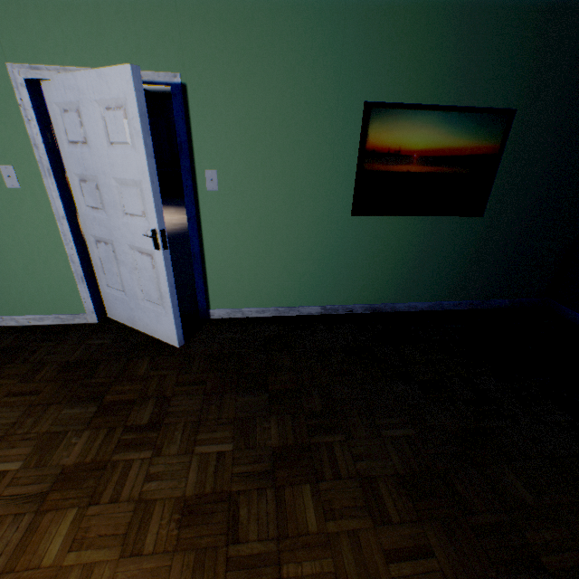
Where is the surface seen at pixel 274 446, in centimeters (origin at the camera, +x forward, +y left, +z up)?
(189, 10, -103)

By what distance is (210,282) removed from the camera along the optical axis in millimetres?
3107

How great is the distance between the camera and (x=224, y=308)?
3262mm

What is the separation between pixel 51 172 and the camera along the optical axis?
2.49m

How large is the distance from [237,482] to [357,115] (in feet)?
9.71

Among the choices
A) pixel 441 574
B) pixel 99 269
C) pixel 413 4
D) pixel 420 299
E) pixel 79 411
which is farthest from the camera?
pixel 420 299

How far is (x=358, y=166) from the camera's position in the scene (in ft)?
9.02

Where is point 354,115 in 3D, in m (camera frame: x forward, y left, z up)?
(2.57, -0.57, 1.55)

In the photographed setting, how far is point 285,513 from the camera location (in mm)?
1548

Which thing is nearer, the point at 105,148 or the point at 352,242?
the point at 105,148

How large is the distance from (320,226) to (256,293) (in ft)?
3.31

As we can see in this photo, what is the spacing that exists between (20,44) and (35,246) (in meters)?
1.58

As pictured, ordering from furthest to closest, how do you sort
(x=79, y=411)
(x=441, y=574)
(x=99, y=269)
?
(x=99, y=269), (x=79, y=411), (x=441, y=574)

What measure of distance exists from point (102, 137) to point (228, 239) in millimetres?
1262

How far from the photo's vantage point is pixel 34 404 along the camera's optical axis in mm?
2141

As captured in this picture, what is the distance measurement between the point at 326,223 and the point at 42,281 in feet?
9.57

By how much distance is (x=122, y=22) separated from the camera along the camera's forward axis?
2.13 metres

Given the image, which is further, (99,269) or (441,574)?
(99,269)

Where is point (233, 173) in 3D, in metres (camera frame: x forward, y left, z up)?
(2.66, 0.51, 1.07)

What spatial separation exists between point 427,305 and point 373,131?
2.09m

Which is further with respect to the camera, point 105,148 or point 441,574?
point 105,148

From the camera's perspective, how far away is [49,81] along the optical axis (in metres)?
2.25

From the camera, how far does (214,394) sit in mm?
2273
